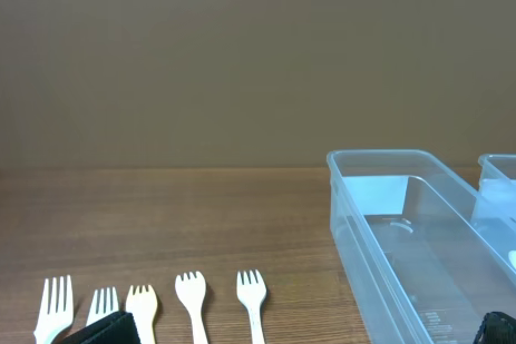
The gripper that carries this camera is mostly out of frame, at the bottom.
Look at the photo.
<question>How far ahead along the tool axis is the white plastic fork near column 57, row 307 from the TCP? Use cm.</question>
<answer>roughly 18.1 centimetres</answer>
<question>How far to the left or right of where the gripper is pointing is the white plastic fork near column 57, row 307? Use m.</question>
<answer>left by 0.234 metres</answer>
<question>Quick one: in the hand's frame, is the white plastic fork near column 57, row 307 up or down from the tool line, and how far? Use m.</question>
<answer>down by 0.161 metres</answer>
